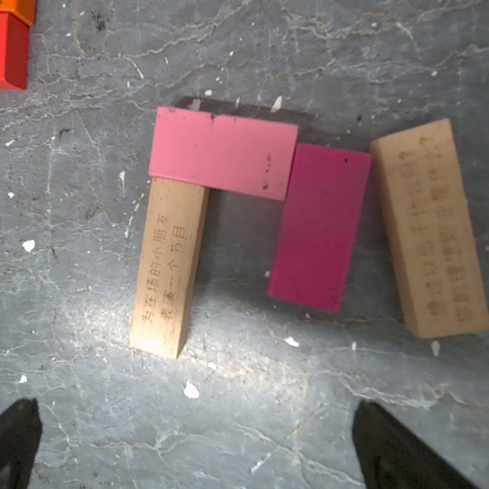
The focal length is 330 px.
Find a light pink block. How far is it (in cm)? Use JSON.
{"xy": [223, 152], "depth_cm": 13.6}
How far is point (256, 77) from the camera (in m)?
0.146
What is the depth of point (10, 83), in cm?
15.9
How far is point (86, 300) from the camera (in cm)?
17.2
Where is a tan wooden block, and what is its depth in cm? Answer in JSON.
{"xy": [423, 200], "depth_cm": 12.3}
